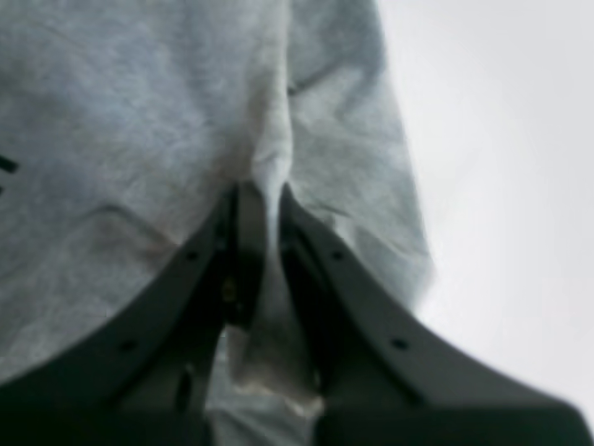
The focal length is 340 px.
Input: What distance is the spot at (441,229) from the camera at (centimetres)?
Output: 22.2 centimeters
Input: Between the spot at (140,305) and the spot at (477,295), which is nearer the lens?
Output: the spot at (140,305)
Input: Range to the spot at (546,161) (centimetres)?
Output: 24.5 centimeters
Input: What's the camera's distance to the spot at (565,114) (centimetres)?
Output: 25.3 centimeters
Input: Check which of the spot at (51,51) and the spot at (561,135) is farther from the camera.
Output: the spot at (561,135)
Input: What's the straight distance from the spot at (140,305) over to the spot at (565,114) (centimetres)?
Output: 30.2 centimeters
